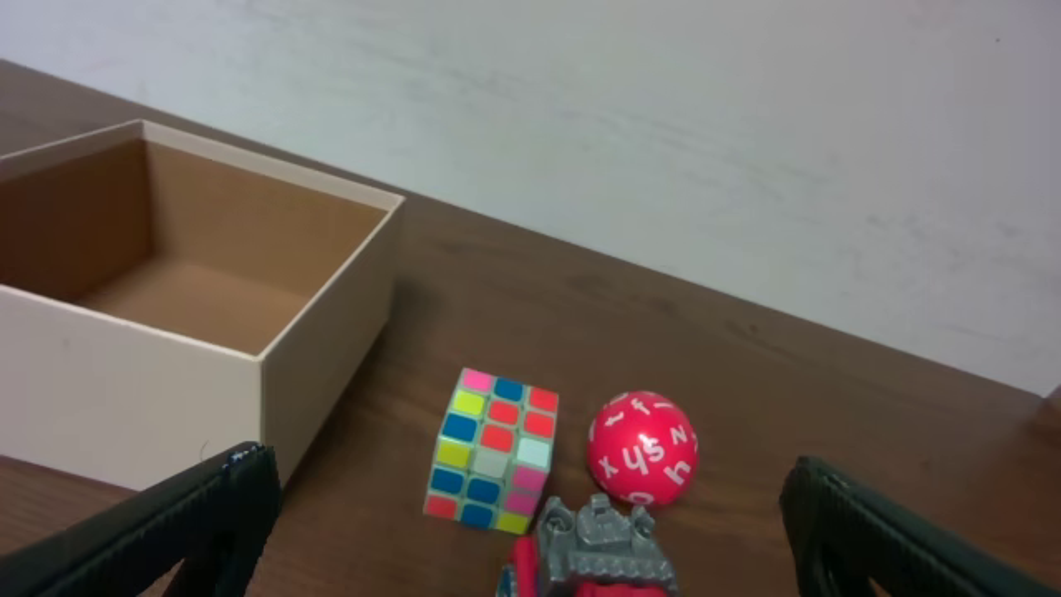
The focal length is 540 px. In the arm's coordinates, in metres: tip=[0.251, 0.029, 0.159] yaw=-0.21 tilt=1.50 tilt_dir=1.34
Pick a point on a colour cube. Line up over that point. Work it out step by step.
Colour cube: pixel (493, 448)
Where the gripper would land: below the picture
Gap right in the picture ≈ 0.006 m
Gap up in the picture ≈ 0.120 m
Picture right, in the arm's axes = (cos(yaw), sin(yaw)) = (cos(-0.21), sin(-0.21)) = (0.978, -0.208)
Picture up, in the arm's axes = (-sin(yaw), cos(yaw)) = (0.208, 0.978)
Move = gap right * picture right + gap up * picture up = 0.006 * (0.978, -0.208) + 0.120 * (0.208, 0.978) = (0.031, 0.116) m
Goal = tip + move = (0.251, 0.029) + (0.031, 0.116) = (0.282, 0.145) m
Length of the move = sqrt(0.031^2 + 0.116^2) = 0.120 m
Already lined up (within 0.02 m)? 0.120 >= 0.02, so no
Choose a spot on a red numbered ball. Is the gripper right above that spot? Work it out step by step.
Red numbered ball: pixel (645, 448)
Where the gripper would land: below the picture
Gap right in the picture ≈ 0.088 m
Gap up in the picture ≈ 0.147 m
Picture right, in the arm's axes = (cos(yaw), sin(yaw)) = (cos(-0.21), sin(-0.21)) = (0.978, -0.208)
Picture up, in the arm's axes = (-sin(yaw), cos(yaw)) = (0.208, 0.978)
Move = gap right * picture right + gap up * picture up = 0.088 * (0.978, -0.208) + 0.147 * (0.208, 0.978) = (0.117, 0.125) m
Goal = tip + move = (0.251, 0.029) + (0.117, 0.125) = (0.368, 0.154) m
Length of the move = sqrt(0.117^2 + 0.125^2) = 0.171 m
Lined up (within 0.02 m)? 0.171 >= 0.02, so no
